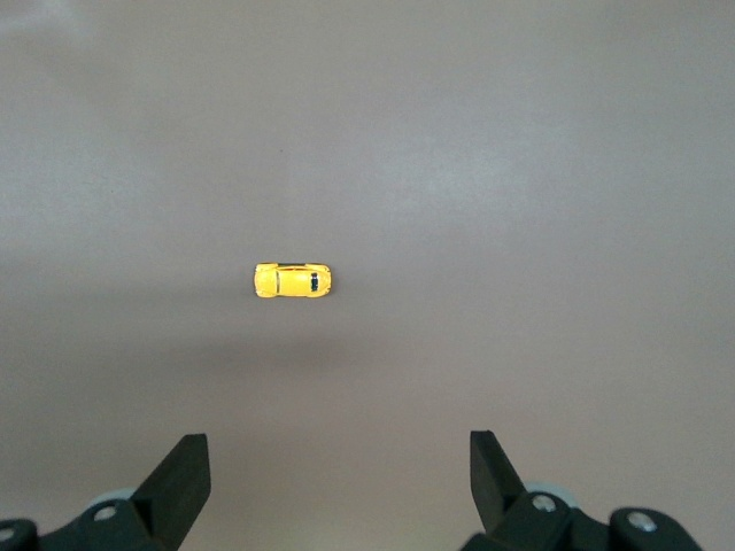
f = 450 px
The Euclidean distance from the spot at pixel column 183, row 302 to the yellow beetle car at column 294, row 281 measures 18.0 centimetres.
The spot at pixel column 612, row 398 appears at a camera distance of 64.6 centimetres.
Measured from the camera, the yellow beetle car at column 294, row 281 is 58.9 centimetres away.
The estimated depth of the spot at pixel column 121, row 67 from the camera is 59.6 centimetres.
